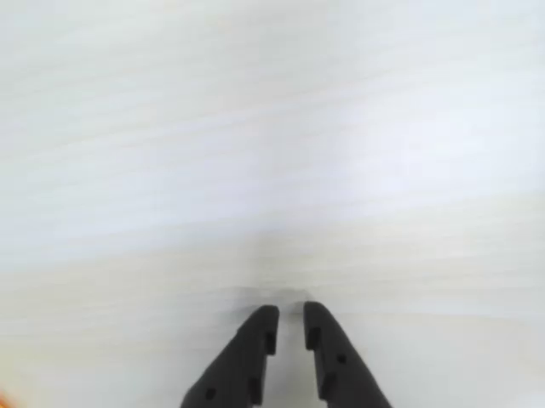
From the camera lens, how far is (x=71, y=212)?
0.145 metres

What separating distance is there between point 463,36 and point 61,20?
18.1 centimetres

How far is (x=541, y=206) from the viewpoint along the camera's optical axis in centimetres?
11.4

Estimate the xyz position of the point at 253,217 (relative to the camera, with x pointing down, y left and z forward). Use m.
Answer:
(-0.003, -0.002, 0.131)

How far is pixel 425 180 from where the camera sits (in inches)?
4.72

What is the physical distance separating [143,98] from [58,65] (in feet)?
0.159

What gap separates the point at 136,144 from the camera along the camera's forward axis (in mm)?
138

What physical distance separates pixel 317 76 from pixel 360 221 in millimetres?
64

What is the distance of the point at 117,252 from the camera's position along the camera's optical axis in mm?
143

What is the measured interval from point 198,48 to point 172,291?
111 millimetres

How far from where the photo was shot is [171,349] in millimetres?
142

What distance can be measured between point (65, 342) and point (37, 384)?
0.099 feet

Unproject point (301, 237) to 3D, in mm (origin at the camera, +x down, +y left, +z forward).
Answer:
(6, -23, 129)

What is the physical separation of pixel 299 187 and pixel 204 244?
1.96 inches

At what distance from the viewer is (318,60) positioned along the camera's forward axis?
125 mm

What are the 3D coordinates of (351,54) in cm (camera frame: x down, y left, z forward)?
(-7.0, -4.2, 12.3)

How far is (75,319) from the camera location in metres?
0.147

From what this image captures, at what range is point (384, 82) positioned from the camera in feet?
0.398
